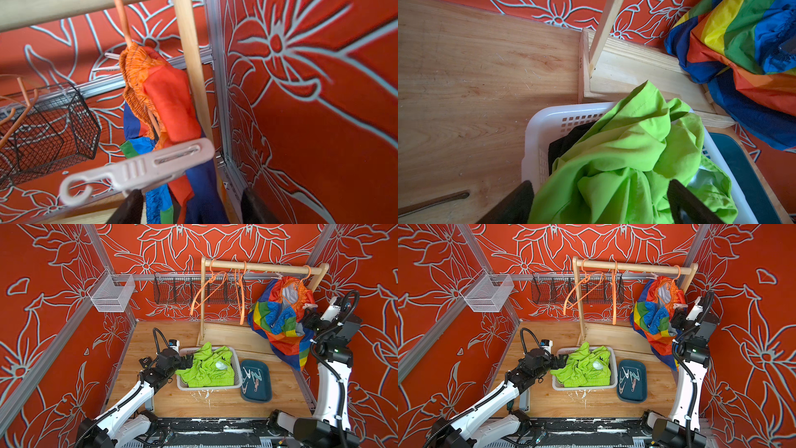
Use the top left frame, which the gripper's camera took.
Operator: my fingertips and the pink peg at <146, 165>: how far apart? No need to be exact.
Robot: 4 cm.
